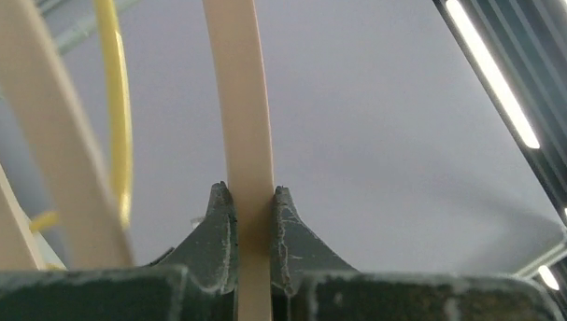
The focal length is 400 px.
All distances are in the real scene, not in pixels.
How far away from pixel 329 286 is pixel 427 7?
939mm

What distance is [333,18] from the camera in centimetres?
83.6

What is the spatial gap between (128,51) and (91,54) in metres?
0.076

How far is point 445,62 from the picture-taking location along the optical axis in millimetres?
875

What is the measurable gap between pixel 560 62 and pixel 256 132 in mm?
3001

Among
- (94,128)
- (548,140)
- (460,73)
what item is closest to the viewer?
(94,128)

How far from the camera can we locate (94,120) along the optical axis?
0.806m

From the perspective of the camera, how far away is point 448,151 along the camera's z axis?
90.0 centimetres

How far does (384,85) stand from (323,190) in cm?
26.1

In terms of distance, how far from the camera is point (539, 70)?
2695 millimetres

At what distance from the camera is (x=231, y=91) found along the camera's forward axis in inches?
4.30

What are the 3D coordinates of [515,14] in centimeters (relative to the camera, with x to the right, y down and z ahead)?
(144.5, -91.5, 253.6)

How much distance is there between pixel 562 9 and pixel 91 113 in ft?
8.197

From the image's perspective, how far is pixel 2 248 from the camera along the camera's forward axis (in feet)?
0.355

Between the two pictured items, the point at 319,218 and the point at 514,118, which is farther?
the point at 514,118

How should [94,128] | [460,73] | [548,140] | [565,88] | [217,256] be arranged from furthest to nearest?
1. [548,140]
2. [565,88]
3. [460,73]
4. [94,128]
5. [217,256]

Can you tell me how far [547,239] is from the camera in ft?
3.135

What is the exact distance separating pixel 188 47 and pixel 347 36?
1.098 ft

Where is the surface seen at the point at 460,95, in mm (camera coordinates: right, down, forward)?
(383, -142, 888)

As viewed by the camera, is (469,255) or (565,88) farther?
(565,88)

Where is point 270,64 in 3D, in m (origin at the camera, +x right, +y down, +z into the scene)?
(-0.028, -0.200, 0.833)

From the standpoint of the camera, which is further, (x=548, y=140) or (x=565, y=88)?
(x=548, y=140)

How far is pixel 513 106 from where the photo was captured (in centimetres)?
317.1
